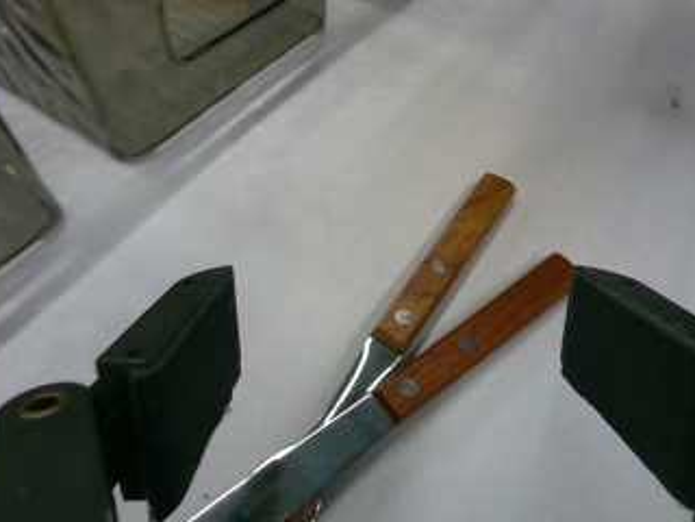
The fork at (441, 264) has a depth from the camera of 176 mm.
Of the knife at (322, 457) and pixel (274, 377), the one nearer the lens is the knife at (322, 457).
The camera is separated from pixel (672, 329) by 70 mm.
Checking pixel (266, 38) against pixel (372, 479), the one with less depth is pixel (372, 479).
